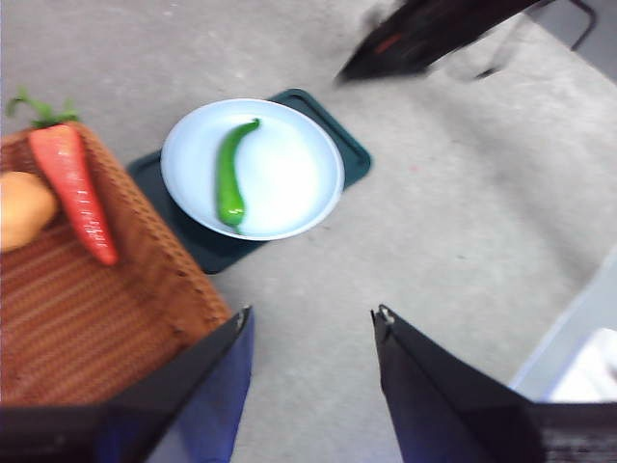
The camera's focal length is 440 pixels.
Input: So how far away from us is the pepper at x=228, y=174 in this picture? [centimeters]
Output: roughly 48.3 centimeters
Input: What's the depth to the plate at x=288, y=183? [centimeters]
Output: roughly 51.7 centimeters
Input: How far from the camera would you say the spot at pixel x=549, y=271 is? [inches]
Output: roughly 21.0 inches
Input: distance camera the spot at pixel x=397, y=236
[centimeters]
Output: roughly 51.4 centimeters
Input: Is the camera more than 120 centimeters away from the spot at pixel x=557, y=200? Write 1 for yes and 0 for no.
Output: 0
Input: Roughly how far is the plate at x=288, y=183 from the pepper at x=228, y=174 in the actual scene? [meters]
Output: roughly 0.073 meters
